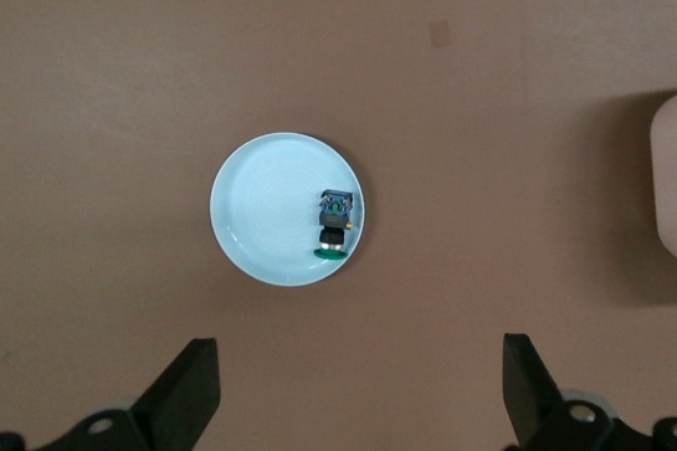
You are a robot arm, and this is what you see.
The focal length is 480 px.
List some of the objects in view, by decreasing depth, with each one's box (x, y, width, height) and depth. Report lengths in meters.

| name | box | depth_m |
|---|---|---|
| light blue plate | [210, 133, 154, 153] | 0.586 |
| small toy figure | [314, 190, 39, 70] | 0.555 |

